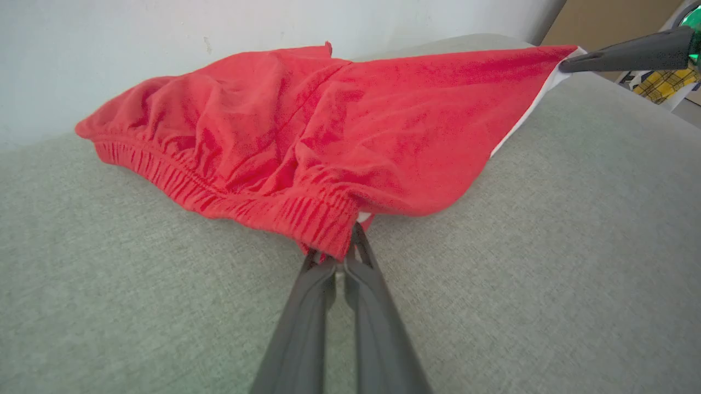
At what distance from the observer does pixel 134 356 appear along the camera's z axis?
10.3 cm

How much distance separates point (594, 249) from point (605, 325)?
0.05 m

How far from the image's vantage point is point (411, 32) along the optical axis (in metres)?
0.55

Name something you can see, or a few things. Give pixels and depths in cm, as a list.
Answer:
- gathered waistband [219,193]: 14.4 cm

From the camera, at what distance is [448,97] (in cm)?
22.5

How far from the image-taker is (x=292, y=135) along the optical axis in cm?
18.6

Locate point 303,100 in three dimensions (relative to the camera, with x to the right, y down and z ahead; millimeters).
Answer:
(-34, -68, 207)

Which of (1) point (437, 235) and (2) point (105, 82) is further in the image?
(2) point (105, 82)

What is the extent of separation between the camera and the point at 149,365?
0.334 ft

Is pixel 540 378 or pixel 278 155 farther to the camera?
pixel 278 155

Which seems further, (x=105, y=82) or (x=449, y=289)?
(x=105, y=82)

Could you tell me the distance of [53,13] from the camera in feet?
0.77

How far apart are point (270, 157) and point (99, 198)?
0.341 feet

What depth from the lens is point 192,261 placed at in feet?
0.43

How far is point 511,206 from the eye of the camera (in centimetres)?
17.6

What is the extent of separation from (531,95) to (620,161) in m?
0.10

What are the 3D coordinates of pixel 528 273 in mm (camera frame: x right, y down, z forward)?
(99, 46, 146)

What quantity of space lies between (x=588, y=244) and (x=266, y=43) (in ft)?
1.39
